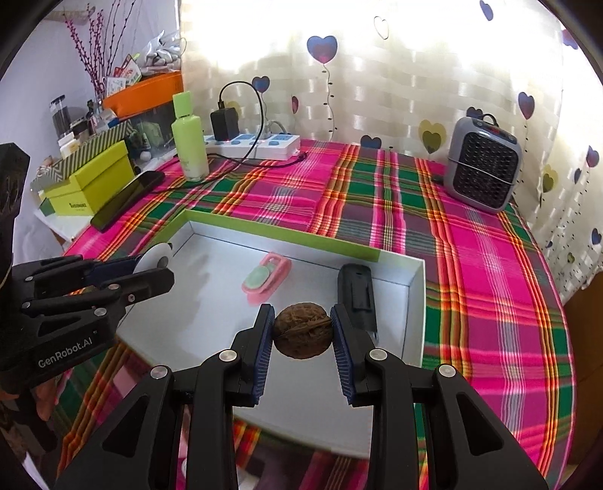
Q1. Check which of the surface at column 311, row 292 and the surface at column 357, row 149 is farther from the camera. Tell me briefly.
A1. The surface at column 357, row 149.

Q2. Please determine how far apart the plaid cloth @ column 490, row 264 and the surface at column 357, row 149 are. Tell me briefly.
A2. Best guess: 32 cm.

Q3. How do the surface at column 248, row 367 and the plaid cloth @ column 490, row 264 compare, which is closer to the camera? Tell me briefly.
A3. The surface at column 248, row 367, it seems.

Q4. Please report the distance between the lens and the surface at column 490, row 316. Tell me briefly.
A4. It's 16 cm away.

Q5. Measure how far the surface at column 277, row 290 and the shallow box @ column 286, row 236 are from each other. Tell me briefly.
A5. Around 5 cm, point to point.

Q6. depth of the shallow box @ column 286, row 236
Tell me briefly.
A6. 20 cm or so.

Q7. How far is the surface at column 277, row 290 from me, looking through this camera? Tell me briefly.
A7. The surface at column 277, row 290 sits about 19 cm away.

